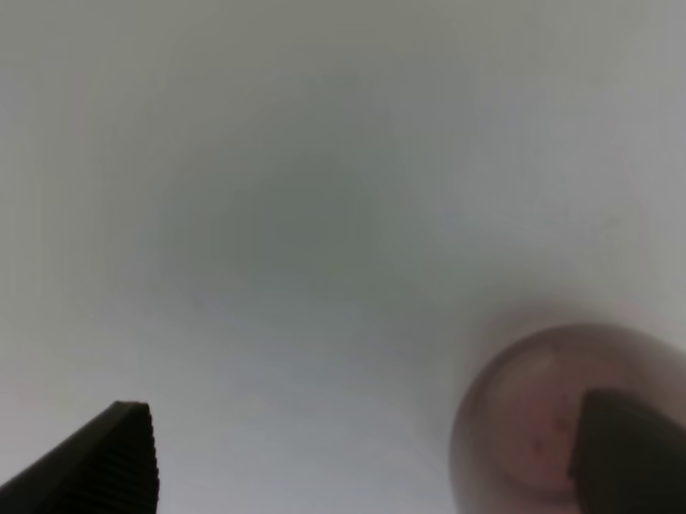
(1) Tell me the distance between the camera and pixel (131, 137). I need it in centimeters.
Solution: 15 cm
(2) what depth is the blurred mauve cup seen at (536, 411) at
I need it in centimeters.
Solution: 17 cm
(3) Where along the depth axis is pixel (136, 183), counting from the camera? I need it in centimeters.
Solution: 16 cm
(4) How much distance separates the camera from pixel (319, 55)? I need it in centimeters.
Solution: 15 cm
(5) Pixel (655, 277) is how far from the camera? I need it in centimeters.
Solution: 16 cm
(6) For this image, determine the depth of pixel (147, 367). I need it in centimeters.
Solution: 16 cm
(7) Give me the range from the camera to pixel (6, 91). I need it in centimeters.
Solution: 15 cm
(8) Range to pixel (392, 268)? I need it in centimeters.
Solution: 16 cm
